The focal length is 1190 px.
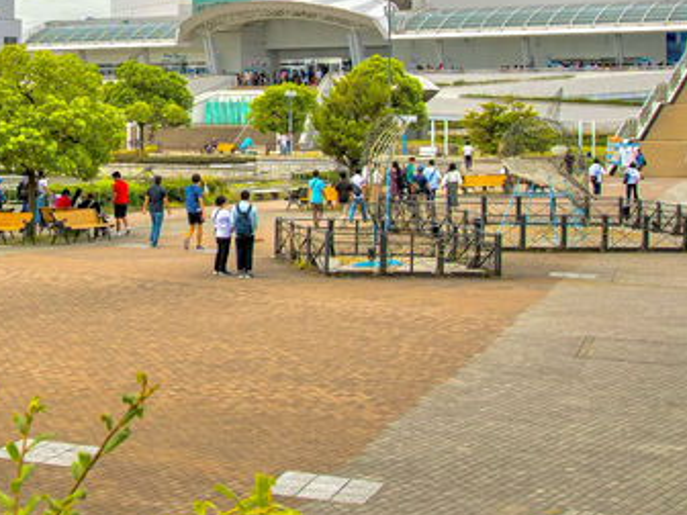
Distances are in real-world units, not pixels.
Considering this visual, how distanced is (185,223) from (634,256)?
1167 centimetres

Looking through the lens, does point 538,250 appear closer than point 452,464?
No

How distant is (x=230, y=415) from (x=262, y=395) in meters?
0.77

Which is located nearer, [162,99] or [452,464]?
[452,464]

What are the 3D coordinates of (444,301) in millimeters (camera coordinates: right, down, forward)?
(1371, 591, 16566)

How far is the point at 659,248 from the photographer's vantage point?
914 inches

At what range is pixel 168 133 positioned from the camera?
7289cm

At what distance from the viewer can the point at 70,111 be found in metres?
24.2

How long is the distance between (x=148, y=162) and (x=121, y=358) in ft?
130

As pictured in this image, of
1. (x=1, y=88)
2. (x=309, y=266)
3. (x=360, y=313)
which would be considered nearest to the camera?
(x=360, y=313)

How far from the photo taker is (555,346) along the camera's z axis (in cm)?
1337

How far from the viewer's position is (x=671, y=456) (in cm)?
927

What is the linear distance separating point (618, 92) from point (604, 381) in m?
69.4

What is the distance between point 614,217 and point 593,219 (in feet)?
2.14

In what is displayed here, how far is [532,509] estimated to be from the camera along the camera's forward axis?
796 centimetres

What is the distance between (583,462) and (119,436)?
6.46 metres

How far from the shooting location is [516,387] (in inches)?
449

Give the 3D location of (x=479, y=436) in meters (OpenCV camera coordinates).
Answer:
(1.07, 1.41, 9.71)

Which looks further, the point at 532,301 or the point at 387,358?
the point at 532,301

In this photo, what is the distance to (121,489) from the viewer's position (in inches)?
320

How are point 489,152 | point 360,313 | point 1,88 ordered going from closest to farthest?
point 360,313 → point 1,88 → point 489,152

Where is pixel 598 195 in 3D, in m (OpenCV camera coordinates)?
(7.14, -1.78, 34.28)

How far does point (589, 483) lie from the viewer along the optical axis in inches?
337
